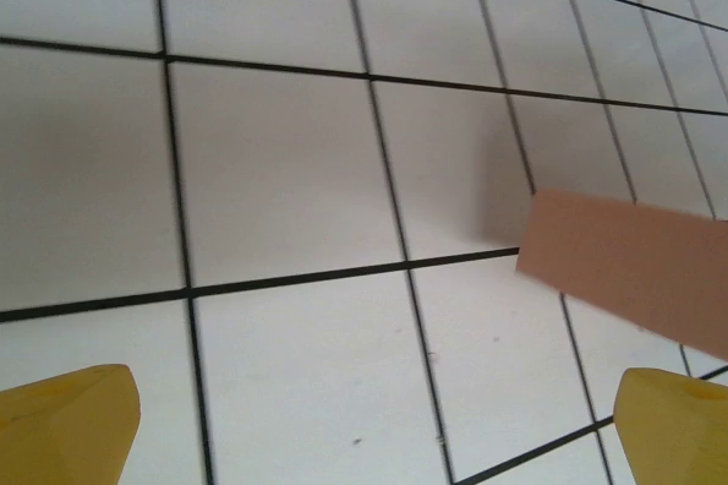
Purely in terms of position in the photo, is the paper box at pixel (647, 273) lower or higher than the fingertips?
higher
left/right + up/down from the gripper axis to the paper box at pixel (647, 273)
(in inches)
right: 4.2 inches, down: 1.2 inches
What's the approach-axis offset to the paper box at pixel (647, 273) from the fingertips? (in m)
0.088 metres
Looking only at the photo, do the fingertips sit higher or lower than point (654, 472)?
higher
